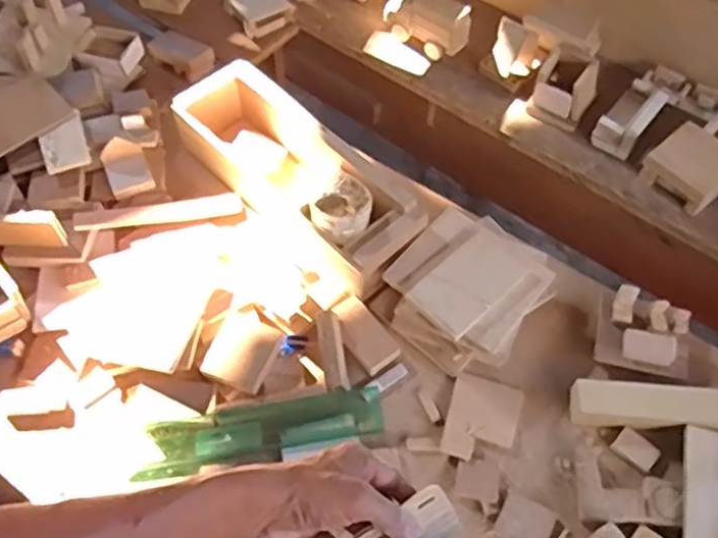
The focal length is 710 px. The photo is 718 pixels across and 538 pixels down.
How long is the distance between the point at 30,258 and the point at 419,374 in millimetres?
436

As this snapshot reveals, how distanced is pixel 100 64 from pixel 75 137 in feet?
0.498

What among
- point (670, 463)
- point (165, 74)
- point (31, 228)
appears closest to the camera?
point (670, 463)

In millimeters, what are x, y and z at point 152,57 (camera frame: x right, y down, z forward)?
(-273, -280, 950)

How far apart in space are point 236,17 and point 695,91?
60.9 centimetres

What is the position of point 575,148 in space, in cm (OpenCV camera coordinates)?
(26.8, -14.9, 86.7)

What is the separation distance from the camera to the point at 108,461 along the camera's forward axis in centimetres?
68.9

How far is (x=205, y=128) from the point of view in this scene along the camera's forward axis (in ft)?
2.792

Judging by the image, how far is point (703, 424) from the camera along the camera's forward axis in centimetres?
67.6

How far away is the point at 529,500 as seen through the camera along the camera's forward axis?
0.651 m

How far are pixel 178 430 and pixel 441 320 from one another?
0.904ft

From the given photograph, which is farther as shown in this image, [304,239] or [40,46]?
[40,46]

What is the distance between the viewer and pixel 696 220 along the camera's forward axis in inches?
31.86

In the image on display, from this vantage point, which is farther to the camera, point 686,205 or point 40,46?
point 40,46

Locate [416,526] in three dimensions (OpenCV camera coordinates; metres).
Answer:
(0.043, 0.192, 0.527)

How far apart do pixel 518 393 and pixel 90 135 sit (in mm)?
570

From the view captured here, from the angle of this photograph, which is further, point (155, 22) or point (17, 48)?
point (155, 22)

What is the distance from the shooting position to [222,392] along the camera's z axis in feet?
2.319

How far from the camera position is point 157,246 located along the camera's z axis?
2.632 ft

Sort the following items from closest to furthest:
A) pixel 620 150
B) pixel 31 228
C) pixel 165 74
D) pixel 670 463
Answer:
pixel 670 463, pixel 31 228, pixel 620 150, pixel 165 74

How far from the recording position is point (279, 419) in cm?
70.0

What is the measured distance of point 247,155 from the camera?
84.7 cm

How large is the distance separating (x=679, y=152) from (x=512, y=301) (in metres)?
0.270
